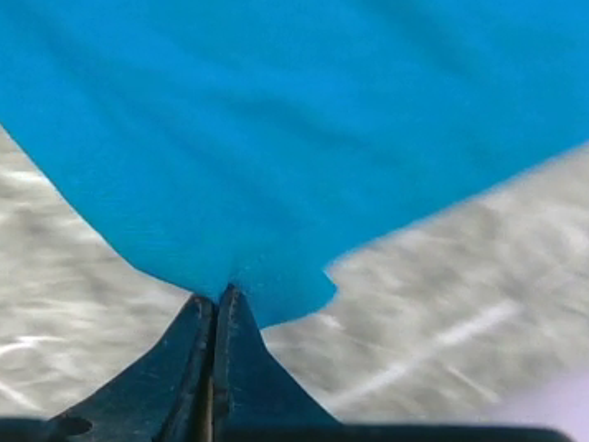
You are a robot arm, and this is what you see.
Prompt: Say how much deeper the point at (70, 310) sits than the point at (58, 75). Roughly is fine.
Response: 29mm

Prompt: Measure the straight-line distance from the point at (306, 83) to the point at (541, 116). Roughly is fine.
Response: 78mm

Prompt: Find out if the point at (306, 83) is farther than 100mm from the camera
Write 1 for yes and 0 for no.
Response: 1

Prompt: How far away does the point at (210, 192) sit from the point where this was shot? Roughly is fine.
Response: 197mm

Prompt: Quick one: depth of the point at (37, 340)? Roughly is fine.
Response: 205mm

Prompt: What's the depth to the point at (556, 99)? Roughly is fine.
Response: 210mm

